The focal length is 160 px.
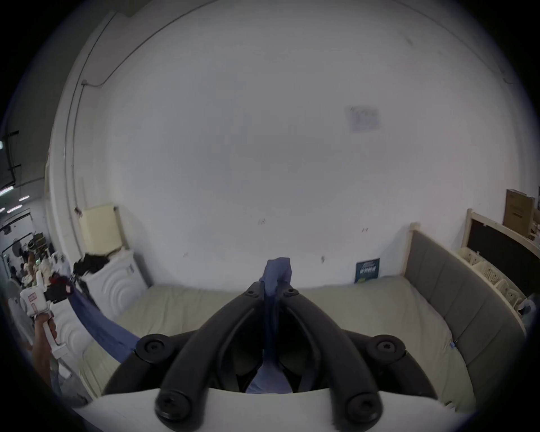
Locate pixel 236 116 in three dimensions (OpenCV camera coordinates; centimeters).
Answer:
(-19.6, -57.7, 79.8)

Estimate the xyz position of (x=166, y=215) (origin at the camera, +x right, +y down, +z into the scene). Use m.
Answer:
(-0.781, -0.003, 1.040)

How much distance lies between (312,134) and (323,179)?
0.252 m

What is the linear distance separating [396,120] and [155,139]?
1641 mm

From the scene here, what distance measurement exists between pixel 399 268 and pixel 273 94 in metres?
1.384

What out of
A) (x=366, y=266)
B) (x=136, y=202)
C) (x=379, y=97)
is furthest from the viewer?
(x=136, y=202)

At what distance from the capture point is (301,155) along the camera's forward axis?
2.653 ft

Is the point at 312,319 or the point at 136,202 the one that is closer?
the point at 312,319

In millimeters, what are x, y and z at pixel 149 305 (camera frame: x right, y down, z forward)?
(-900, 666, 846)

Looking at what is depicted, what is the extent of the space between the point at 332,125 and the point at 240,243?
2.910ft

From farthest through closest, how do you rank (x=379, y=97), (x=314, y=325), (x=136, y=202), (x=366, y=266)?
(x=136, y=202)
(x=366, y=266)
(x=379, y=97)
(x=314, y=325)

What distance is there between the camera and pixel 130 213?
1.117 meters

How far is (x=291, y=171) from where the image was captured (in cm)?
83.8

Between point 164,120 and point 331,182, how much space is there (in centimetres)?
121.8

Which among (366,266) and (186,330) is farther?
(366,266)

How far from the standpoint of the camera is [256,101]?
0.758 m

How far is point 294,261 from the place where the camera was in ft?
3.158

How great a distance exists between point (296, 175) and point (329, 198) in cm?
22.4

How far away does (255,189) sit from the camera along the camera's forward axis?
0.892 m

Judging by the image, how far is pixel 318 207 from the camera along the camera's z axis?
2.835ft

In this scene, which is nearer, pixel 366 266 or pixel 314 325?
pixel 314 325

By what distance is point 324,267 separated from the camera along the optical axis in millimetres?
943

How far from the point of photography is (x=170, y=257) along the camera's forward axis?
1134mm
